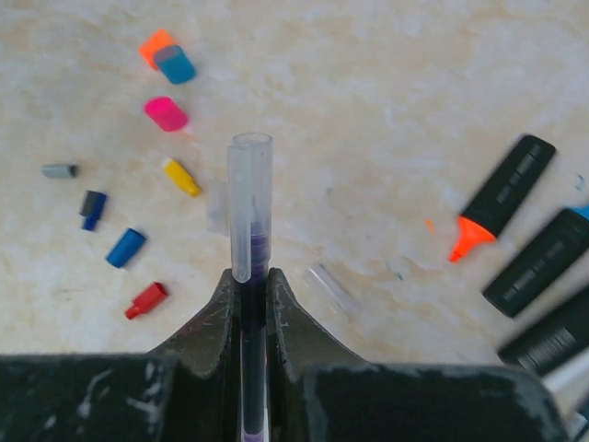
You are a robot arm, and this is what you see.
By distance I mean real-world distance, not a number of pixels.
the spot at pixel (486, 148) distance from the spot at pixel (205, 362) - 276 mm.
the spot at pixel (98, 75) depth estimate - 367 mm.
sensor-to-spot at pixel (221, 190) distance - 311 mm.
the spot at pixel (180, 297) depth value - 299 mm.
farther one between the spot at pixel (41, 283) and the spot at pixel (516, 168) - The spot at pixel (41, 283).
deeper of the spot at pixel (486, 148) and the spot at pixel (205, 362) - The spot at pixel (486, 148).
